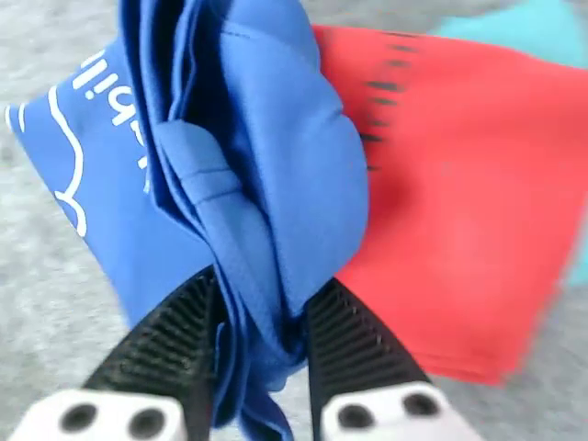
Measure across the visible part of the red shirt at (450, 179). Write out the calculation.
Real span ≈ 15.0 cm
Opposite edges: (450, 39), (450, 377)
Apparent span = 377 - 39 = 338 px
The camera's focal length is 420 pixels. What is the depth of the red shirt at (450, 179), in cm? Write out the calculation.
Depth = focal length × real span / apparent span = 420 × 15.0 / 338 = 18.6 cm
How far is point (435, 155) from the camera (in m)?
0.175
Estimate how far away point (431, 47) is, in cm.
16.6
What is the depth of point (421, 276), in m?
0.188
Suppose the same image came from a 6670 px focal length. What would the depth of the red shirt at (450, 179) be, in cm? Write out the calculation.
Depth = focal length × real span / apparent span = 6670 × 15.0 / 338 = 296.0 cm
